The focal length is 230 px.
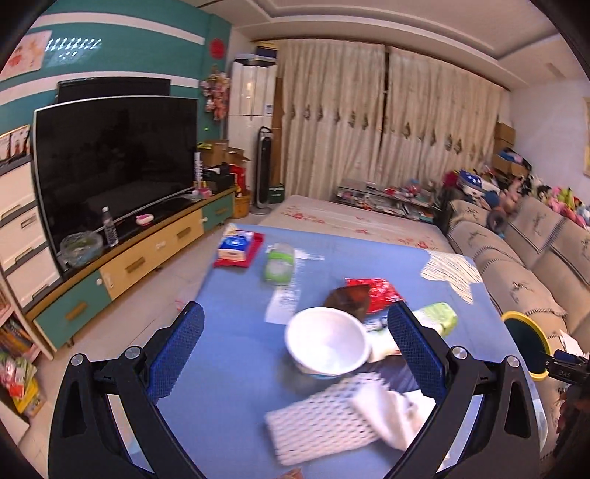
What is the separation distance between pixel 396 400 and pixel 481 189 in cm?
248.3

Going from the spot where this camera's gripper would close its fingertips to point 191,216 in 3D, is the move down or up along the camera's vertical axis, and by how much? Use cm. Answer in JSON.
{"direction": "up", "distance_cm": 23.5}

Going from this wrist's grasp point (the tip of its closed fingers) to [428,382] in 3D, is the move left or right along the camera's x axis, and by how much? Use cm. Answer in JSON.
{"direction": "right", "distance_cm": 4.9}

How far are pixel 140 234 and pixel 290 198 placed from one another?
176.7 centimetres

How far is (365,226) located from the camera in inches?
78.56

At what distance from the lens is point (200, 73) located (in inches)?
66.27

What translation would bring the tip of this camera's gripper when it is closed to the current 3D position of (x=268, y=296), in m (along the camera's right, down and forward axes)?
(-0.038, 0.049, 0.220)

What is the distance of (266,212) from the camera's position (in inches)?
98.73

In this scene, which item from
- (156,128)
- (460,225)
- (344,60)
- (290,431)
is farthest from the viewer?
(344,60)

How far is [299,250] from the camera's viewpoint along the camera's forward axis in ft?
1.55

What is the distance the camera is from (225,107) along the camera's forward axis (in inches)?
80.93

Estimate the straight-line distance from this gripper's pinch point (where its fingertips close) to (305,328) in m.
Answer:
0.13

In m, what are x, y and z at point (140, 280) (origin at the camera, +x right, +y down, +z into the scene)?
(-1.033, 0.257, 1.274)

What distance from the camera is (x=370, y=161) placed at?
263.0 centimetres

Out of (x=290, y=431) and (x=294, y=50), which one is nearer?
(x=290, y=431)

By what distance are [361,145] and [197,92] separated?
200.6cm

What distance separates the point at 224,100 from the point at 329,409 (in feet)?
8.44

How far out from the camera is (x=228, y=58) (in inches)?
75.11

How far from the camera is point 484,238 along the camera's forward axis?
51.68 inches

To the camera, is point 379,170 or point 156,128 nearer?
point 156,128

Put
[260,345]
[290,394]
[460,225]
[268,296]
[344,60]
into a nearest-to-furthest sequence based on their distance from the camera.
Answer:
[290,394] < [260,345] < [268,296] < [460,225] < [344,60]

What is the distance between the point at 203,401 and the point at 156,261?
1.40m

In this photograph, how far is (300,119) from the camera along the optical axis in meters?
2.53

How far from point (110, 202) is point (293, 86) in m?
2.43

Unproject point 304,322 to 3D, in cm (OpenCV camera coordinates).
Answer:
(1.4, 9.0, 24.5)

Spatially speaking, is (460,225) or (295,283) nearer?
(295,283)

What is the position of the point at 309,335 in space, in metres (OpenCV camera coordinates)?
(0.018, 0.103, 0.239)
